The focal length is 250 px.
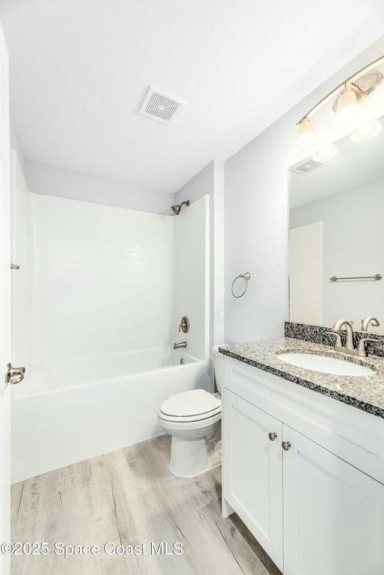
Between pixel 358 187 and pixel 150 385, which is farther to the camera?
pixel 150 385

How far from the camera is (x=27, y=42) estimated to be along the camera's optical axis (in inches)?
48.0

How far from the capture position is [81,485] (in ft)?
5.04

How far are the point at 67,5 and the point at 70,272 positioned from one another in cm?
191

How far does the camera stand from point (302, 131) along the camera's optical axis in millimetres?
1419

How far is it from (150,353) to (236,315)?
1209 mm

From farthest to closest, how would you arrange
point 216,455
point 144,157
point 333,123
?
point 144,157 > point 216,455 > point 333,123

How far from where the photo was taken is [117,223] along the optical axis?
2.72 m

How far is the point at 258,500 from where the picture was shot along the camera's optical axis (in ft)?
3.41

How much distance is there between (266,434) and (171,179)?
98.2 inches

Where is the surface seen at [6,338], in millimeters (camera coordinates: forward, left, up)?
(867, 639, -176)

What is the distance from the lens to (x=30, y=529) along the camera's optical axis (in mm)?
1248

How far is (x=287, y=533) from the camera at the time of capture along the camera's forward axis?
0.90 metres

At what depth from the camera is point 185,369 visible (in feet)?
7.18

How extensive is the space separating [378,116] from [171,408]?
195cm

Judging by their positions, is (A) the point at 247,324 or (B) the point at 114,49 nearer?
(B) the point at 114,49

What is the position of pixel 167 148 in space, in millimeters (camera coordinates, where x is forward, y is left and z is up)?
(2115, 210, 1168)

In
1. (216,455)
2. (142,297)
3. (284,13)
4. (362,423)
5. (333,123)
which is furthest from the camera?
(142,297)

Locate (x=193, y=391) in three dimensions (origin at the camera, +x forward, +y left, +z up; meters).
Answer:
(1.93, -0.01, -0.80)

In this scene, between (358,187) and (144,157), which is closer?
(358,187)

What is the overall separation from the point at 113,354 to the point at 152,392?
82cm

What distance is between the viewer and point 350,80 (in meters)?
1.19

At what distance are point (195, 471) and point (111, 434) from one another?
0.68 metres
